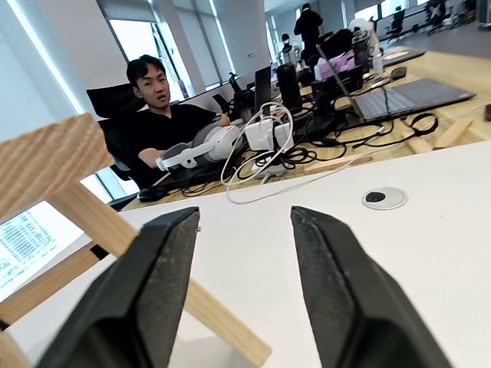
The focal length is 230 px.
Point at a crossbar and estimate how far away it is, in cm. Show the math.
Location: (43, 282)
Opposite edges: (42, 273), (55, 292)
Size in the image = √((55 - 42)² + (292 - 273)²) = 23 px
Actual size ≈ 1.4 cm
Distance = focal length · actual size / size in the image = 230 · 1.4 / 23 = 14.0 cm
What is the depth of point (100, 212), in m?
0.118
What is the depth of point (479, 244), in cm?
22.0
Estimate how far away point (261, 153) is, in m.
0.612
